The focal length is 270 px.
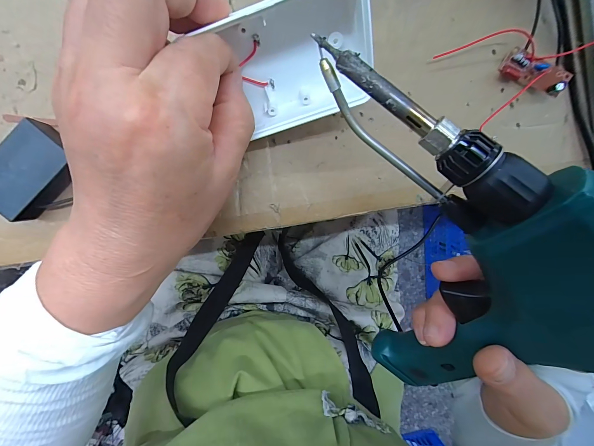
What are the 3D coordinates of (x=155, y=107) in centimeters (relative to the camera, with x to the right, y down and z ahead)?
(-4.5, -3.7, 8.8)

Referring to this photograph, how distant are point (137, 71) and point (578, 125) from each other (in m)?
0.287

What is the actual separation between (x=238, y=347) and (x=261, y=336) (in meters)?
0.025

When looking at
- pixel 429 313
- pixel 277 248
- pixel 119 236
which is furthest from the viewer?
pixel 277 248

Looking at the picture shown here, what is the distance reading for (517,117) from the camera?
198mm

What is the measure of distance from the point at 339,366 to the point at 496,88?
0.899 feet

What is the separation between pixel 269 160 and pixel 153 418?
0.909ft

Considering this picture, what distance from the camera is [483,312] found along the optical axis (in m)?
0.140

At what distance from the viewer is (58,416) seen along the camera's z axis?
0.149 metres

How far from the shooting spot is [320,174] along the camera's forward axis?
0.182m

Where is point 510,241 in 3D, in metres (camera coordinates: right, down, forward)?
(0.081, 0.007, 0.104)

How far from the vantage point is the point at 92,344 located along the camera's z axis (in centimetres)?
13.1

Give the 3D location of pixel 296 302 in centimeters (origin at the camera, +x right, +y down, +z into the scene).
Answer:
(0.0, 9.9, 34.1)

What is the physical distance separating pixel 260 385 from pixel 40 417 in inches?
6.00

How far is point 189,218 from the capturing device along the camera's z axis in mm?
117

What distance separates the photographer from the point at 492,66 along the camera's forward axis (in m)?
0.190

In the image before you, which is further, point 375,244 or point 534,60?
point 375,244

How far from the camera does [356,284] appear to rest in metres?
0.373

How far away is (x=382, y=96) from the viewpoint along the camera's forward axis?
0.105 m

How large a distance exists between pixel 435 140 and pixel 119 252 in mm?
135

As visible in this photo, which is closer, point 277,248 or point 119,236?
point 119,236

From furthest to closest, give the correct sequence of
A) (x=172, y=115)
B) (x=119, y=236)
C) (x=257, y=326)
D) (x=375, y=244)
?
(x=375, y=244) > (x=257, y=326) > (x=119, y=236) > (x=172, y=115)

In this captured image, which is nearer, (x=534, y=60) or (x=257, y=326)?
(x=534, y=60)
